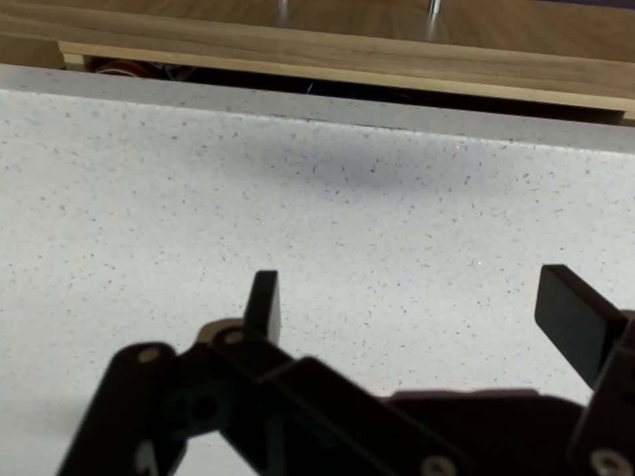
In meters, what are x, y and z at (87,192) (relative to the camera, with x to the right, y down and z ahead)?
(-0.140, -0.028, 0.295)

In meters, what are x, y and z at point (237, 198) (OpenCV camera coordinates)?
(-0.047, -0.024, 0.286)

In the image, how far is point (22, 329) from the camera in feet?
1.25

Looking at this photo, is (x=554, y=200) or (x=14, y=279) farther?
(x=14, y=279)

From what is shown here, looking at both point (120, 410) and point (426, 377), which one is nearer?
point (120, 410)

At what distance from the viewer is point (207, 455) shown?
18.22 inches

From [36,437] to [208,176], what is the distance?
372mm

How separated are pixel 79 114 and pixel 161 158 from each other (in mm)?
47

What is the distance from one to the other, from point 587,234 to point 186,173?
0.23 metres

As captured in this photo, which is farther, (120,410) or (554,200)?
(554,200)

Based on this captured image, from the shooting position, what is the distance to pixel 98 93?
261 millimetres

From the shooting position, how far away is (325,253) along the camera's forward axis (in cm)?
30.4

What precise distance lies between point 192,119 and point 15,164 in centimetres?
11.7

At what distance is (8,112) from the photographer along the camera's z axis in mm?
265

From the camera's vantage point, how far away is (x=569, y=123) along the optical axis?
268mm

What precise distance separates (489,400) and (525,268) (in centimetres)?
22.0

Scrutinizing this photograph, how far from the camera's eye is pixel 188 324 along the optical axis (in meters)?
0.36

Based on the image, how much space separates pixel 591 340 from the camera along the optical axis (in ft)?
0.43

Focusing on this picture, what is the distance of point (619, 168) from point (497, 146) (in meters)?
0.06

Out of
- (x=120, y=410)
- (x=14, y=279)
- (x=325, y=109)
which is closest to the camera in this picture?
(x=120, y=410)

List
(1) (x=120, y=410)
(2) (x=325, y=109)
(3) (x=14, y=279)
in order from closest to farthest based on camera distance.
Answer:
(1) (x=120, y=410) < (2) (x=325, y=109) < (3) (x=14, y=279)

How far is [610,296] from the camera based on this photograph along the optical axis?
0.989 feet

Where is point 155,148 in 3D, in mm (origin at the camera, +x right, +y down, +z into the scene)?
(-91, -50, 272)
